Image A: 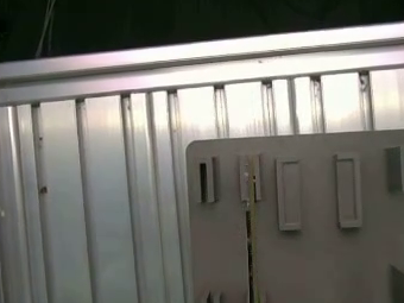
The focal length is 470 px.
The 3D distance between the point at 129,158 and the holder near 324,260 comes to 184 mm.
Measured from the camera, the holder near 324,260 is 370 mm away.
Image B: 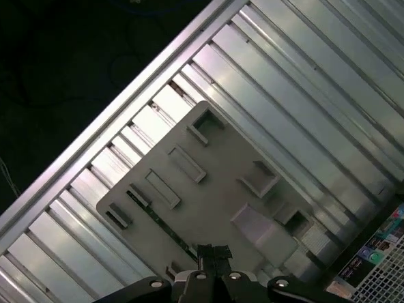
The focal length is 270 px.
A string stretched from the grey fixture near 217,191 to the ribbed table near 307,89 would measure 191 mm.
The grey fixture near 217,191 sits 360 mm from the camera.
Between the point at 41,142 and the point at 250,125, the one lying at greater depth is the point at 41,142.
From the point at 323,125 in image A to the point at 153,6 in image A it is 974 mm.
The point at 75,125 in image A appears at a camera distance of 410 mm.
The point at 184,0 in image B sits 1191 mm from the camera.
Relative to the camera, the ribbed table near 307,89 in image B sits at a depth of 380 mm.
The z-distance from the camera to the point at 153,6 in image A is 1260 mm.
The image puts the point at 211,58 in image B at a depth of 375 mm.
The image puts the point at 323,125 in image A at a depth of 383 mm.
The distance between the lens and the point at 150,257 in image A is 398 mm.
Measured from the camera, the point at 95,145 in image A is 408 mm away.
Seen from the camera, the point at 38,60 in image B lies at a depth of 1142 mm.
